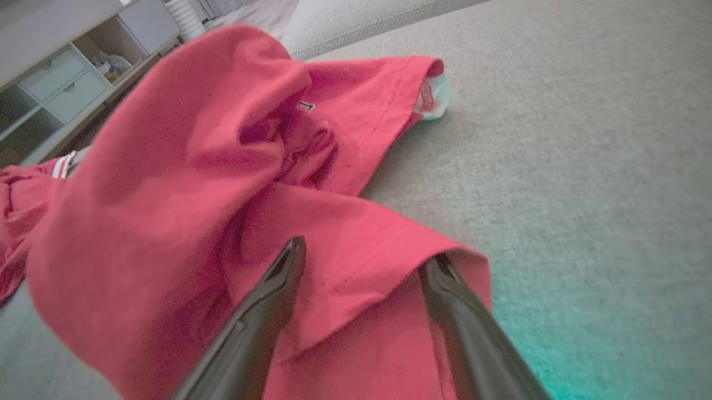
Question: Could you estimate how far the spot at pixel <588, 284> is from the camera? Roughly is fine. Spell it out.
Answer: nine centimetres

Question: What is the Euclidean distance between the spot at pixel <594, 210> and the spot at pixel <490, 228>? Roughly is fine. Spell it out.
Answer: four centimetres

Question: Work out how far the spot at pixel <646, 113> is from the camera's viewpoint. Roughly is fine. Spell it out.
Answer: twelve centimetres

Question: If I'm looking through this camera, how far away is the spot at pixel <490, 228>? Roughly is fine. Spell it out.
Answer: eleven centimetres

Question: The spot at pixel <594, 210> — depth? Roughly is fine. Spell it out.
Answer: ten centimetres

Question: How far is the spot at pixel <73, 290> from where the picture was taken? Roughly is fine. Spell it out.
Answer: eight centimetres

